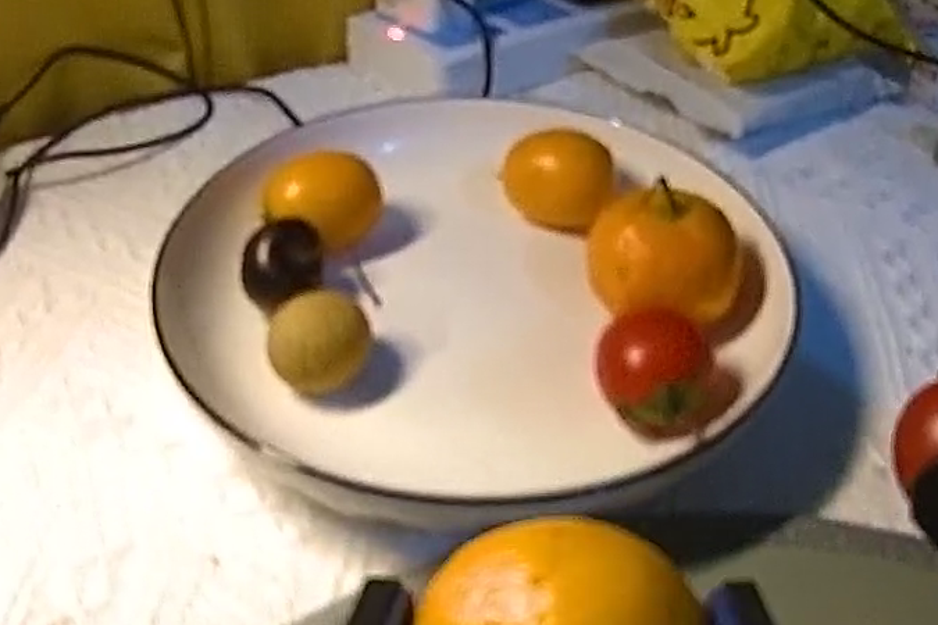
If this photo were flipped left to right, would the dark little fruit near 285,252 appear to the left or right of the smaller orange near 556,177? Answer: right
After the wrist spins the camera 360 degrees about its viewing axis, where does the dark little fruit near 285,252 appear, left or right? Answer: left
